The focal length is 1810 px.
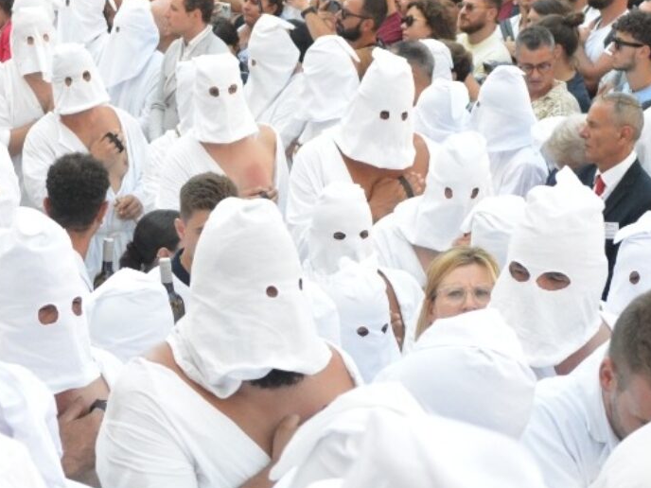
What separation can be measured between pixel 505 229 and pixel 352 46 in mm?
4846

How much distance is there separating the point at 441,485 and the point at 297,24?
9.26 metres

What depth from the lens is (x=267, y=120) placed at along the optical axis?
1035cm

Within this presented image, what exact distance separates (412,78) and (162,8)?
3.56 m

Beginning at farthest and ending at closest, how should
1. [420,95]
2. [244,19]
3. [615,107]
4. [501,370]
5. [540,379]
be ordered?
[244,19] → [420,95] → [615,107] → [540,379] → [501,370]

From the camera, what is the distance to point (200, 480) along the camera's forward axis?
4.54 meters

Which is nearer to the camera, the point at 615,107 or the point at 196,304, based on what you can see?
the point at 196,304

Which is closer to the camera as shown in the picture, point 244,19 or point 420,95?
point 420,95

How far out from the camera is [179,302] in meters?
6.93

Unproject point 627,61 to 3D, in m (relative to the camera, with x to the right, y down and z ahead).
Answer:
(1.52, -0.91, 9.23)

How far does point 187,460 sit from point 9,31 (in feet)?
23.4

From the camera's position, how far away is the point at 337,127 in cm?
860

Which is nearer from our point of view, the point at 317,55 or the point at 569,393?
the point at 569,393

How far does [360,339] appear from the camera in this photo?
6.01 m

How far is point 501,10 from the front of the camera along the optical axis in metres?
12.5

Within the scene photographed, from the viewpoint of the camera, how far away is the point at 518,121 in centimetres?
867

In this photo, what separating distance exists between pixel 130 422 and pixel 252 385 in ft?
1.10

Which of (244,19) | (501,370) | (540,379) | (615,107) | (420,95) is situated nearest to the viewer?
(501,370)

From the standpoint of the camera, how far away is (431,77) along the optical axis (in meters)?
9.84

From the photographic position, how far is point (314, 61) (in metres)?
9.83

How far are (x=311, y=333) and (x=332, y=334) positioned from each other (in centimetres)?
86

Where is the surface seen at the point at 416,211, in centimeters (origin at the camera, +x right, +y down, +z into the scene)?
(37, -13, 739)

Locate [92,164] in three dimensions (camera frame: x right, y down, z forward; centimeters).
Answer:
(-92, -32, 710)
